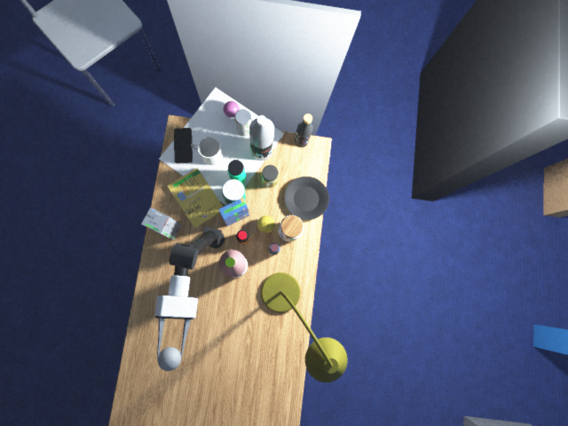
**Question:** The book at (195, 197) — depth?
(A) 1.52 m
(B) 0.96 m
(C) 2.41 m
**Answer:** A

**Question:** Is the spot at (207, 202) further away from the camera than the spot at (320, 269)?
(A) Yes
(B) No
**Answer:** B

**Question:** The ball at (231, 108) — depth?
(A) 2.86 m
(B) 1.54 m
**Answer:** B

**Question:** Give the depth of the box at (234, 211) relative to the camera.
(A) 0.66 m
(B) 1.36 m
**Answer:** B

